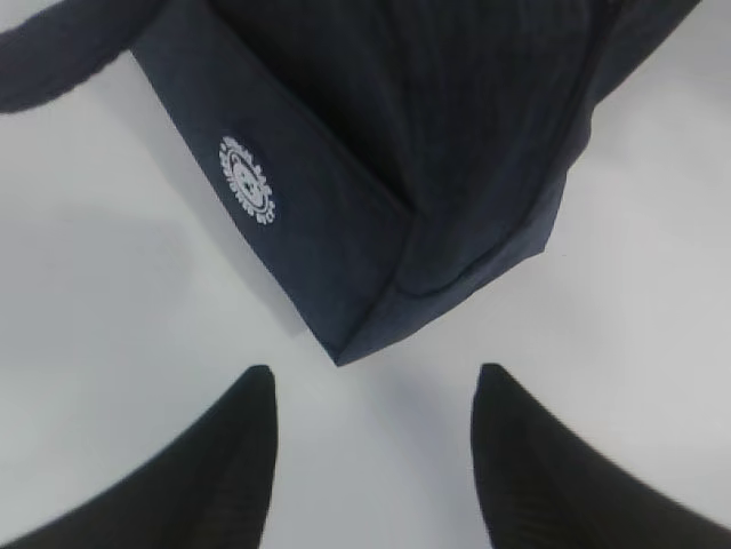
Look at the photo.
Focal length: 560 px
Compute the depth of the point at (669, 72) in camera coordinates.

~33.7 cm

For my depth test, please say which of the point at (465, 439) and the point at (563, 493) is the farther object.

The point at (465, 439)

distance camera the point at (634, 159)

~32.0 cm

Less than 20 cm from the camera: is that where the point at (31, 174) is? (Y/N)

N

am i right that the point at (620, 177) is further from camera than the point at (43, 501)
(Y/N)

Y

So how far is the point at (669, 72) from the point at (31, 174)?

~36.2 cm

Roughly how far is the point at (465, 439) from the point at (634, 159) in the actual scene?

~18.3 cm

